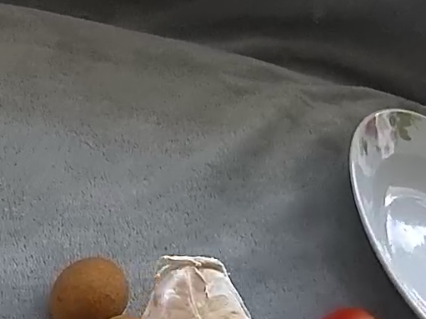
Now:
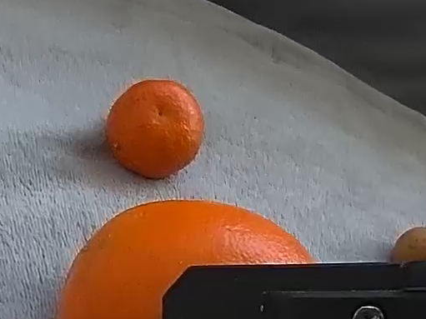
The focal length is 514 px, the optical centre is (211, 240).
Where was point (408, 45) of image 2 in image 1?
out of view
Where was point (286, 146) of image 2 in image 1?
out of view
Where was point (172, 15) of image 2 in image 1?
out of view
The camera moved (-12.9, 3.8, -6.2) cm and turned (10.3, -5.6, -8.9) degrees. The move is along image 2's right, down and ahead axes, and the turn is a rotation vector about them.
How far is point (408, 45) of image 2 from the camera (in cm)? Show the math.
Match in image 1: out of view, so can't triangulate
Depth by eye ≈ 35.8 cm
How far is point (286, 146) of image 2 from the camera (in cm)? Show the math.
Match in image 1: out of view, so can't triangulate
Depth by eye ≈ 24.5 cm
